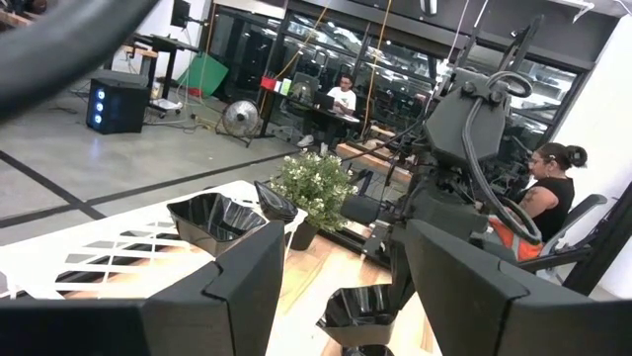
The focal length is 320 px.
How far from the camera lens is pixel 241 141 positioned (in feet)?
14.257

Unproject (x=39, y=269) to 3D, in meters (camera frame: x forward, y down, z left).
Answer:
(0.257, 0.071, 0.227)

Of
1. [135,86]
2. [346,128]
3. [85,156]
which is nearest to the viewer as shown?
[85,156]

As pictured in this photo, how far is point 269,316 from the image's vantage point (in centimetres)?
8.5

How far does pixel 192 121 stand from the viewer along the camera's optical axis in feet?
14.475

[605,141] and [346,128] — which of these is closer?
[605,141]

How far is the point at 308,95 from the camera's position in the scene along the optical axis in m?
3.951

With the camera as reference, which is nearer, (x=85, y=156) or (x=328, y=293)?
(x=328, y=293)

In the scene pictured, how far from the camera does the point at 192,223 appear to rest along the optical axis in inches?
13.85

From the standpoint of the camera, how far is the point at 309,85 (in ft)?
13.182

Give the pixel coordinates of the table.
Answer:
[281,309]

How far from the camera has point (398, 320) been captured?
22.69 inches

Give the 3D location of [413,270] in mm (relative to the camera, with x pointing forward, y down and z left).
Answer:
(101, 28, -30)

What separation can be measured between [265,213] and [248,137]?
4296mm

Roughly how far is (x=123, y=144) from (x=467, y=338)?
11.521 ft

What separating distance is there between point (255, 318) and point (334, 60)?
430.3 cm

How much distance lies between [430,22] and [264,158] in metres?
2.509

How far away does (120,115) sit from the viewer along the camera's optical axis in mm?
3186
